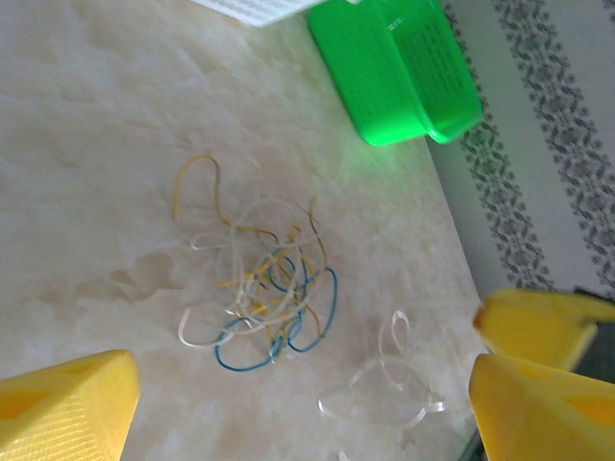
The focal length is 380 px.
Prompt: Is the gripper to the left or right of the green basket at (x=391, y=53) in the image?
[A] right
[B] left
Response: [B]

Prompt: Moving the gripper 9 in ahead, are its fingertips left short of the green basket at (x=391, y=53)?
[A] No
[B] Yes
Response: [B]

Prompt: The gripper should back off from the white basket at (x=253, y=14); which way should it move sideways?
[A] right
[B] left
Response: [A]

